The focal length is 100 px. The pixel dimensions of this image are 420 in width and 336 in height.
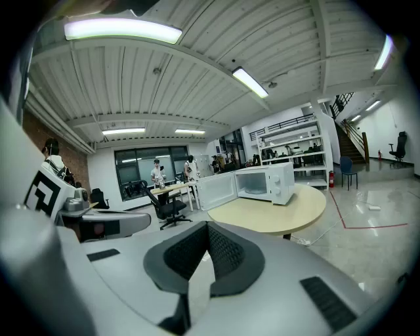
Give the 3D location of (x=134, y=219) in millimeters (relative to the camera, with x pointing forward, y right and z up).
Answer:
(115, -105, -67)

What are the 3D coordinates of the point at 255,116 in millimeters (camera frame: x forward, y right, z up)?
(3340, 1841, 2186)

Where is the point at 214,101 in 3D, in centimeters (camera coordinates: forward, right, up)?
(247.0, 19.0, 198.7)

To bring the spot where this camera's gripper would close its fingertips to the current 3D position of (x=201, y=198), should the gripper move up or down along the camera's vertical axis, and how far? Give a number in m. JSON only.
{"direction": "down", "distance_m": 0.149}

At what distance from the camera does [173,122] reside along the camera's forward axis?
2.78 m

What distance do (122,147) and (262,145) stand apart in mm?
5350

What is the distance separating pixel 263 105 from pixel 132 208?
20.739 feet

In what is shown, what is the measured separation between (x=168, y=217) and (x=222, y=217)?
78.08 inches

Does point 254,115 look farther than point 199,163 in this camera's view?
No

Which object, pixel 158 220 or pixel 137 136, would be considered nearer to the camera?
pixel 158 220

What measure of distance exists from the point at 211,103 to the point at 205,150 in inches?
118.33

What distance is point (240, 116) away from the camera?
3.55 meters

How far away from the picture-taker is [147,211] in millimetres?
3142

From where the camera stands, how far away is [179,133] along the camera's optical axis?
4.32 meters

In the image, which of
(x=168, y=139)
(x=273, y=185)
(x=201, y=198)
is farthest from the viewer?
(x=168, y=139)

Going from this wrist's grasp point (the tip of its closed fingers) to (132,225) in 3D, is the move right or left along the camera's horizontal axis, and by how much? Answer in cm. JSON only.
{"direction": "left", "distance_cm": 9.9}

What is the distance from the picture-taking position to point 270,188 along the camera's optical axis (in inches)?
23.71

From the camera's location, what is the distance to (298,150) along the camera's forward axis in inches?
90.36

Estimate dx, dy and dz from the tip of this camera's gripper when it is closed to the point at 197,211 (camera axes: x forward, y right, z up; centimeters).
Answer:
(247.1, -27.3, -102.2)

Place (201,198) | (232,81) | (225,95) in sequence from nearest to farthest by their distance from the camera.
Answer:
1. (201,198)
2. (232,81)
3. (225,95)

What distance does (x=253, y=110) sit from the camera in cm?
312.4

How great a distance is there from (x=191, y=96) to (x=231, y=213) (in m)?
2.64

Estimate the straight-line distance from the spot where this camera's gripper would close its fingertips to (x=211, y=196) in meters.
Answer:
0.69

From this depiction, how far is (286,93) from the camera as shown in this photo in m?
2.07

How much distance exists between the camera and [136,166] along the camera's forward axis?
3844 mm

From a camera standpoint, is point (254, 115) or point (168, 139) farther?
point (168, 139)

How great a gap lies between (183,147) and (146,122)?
8.047ft
